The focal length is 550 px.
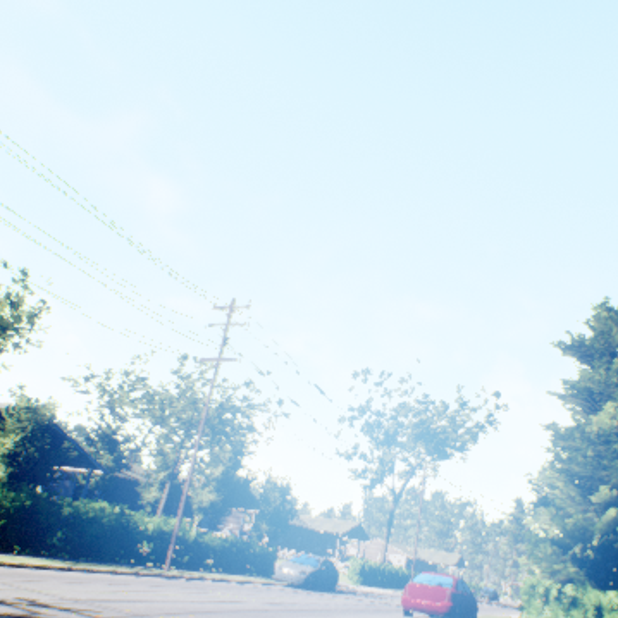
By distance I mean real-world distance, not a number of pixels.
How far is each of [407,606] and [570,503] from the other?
258 inches

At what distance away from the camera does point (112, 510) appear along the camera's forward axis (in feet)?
70.2

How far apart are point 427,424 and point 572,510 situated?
40.8m

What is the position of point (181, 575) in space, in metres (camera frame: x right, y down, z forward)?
(-4.64, 9.94, 19.38)

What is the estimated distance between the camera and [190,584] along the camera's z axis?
17283 millimetres

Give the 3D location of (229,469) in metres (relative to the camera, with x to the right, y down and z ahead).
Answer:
(-5.22, 11.11, 36.45)

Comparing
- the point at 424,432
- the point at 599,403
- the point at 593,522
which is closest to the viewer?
the point at 593,522

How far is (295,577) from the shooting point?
962 inches

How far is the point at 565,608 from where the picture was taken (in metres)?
13.6

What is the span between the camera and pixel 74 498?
45.3m

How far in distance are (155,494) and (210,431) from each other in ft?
35.5

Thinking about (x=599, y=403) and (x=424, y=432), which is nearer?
(x=599, y=403)

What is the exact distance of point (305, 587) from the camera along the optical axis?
26.5 m

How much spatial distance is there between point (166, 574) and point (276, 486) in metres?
17.5

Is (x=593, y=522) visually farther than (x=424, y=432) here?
No

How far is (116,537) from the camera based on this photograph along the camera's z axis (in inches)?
832

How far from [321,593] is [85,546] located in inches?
413

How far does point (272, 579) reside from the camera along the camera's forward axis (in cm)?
2769

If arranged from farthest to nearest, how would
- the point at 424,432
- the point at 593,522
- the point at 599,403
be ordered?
the point at 424,432
the point at 599,403
the point at 593,522

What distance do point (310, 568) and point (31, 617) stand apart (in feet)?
65.9

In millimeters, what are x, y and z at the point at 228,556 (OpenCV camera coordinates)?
(-4113, 12930, 27057)

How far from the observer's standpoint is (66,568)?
1551 centimetres
